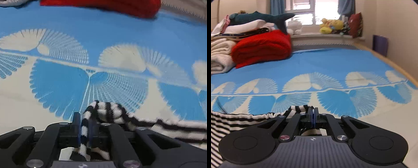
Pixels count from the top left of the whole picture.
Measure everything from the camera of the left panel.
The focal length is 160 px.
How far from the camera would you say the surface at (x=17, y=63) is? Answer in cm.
Around 31.6 centimeters.
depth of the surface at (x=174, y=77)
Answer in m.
Looks like 0.371 meters.
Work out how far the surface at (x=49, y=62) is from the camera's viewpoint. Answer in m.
0.333 meters from the camera.
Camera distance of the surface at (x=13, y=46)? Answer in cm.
35.4 centimeters.
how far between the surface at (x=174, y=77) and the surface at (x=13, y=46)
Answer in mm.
~402 millimeters
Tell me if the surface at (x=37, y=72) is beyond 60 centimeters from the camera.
No
